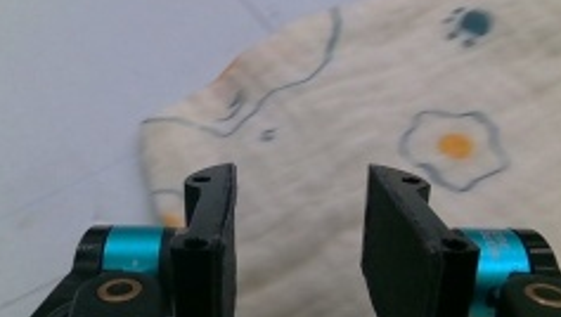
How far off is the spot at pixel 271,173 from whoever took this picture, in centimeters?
About 14.5 centimeters from the camera.
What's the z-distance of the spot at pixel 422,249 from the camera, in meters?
Looks like 0.076 meters.
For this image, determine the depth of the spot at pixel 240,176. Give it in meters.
The depth is 0.144 meters.
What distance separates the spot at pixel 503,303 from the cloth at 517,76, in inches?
Around 4.6 inches, point to point.
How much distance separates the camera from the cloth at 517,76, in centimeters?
Looks like 16.9 centimeters.
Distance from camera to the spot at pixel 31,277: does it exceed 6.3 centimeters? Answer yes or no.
Yes
